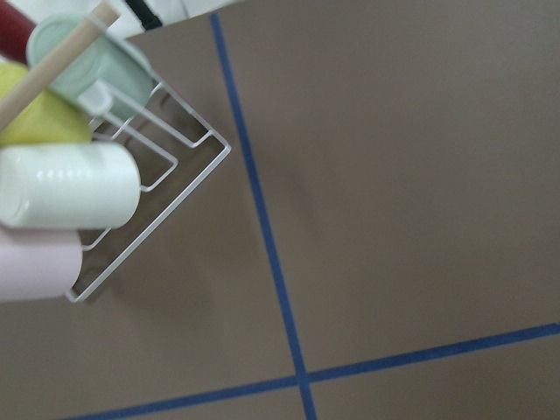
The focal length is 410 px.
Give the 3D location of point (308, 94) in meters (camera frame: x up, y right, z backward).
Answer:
(0.120, 0.028, -0.411)

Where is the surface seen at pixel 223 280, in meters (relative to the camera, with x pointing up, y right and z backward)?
(-0.067, -0.056, -0.400)

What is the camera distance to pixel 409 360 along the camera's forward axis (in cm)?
36.8

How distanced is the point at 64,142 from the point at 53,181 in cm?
3.8

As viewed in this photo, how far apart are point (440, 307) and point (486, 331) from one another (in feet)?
0.142

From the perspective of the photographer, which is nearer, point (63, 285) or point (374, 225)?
point (63, 285)

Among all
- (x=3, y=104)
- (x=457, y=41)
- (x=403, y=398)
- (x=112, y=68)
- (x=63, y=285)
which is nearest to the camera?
(x=3, y=104)

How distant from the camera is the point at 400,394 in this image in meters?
0.366

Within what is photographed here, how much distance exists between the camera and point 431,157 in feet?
1.271

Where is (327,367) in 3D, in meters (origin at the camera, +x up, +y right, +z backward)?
(-0.143, 0.044, -0.377)

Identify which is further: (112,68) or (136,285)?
(136,285)

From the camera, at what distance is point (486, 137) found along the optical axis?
0.383 metres

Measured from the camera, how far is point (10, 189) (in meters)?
0.268

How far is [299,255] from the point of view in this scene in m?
0.393

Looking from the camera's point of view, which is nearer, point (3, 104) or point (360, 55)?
point (3, 104)

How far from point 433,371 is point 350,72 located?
29.5 centimetres

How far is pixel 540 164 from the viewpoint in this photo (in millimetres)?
374

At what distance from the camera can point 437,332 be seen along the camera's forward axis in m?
0.368

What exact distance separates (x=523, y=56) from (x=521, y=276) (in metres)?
0.209

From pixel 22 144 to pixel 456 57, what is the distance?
38.3 centimetres

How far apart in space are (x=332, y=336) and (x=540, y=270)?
0.639 ft

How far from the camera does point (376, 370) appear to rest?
0.371 metres

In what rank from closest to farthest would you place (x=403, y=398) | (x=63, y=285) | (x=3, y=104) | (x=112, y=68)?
1. (x=3, y=104)
2. (x=112, y=68)
3. (x=63, y=285)
4. (x=403, y=398)
